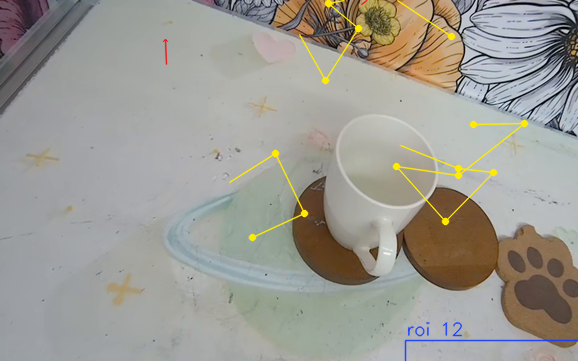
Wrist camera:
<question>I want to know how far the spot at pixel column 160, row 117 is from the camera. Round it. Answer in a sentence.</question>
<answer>The spot at pixel column 160, row 117 lies at roughly 17 in from the camera.</answer>
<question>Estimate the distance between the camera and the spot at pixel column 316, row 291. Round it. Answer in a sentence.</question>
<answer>The depth of the spot at pixel column 316, row 291 is 13 in.</answer>
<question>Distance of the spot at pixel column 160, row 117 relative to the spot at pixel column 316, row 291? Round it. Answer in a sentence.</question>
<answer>The Euclidean distance from the spot at pixel column 316, row 291 to the spot at pixel column 160, row 117 measures 9 in.</answer>
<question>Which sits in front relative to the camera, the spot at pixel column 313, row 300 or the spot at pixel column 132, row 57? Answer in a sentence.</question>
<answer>Between the spot at pixel column 313, row 300 and the spot at pixel column 132, row 57, the one that comes first in depth is the spot at pixel column 313, row 300.</answer>
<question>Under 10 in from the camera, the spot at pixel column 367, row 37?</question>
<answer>No</answer>
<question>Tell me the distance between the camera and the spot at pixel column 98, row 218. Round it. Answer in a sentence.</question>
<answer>The range from the camera to the spot at pixel column 98, row 218 is 14 in.</answer>
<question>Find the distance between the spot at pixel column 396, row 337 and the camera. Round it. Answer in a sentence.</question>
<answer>In camera coordinates, the spot at pixel column 396, row 337 has a depth of 13 in.</answer>
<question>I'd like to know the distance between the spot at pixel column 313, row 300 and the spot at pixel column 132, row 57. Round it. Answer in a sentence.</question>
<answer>Measured in 3D, the distance from the spot at pixel column 313, row 300 to the spot at pixel column 132, row 57 is 12 in.</answer>
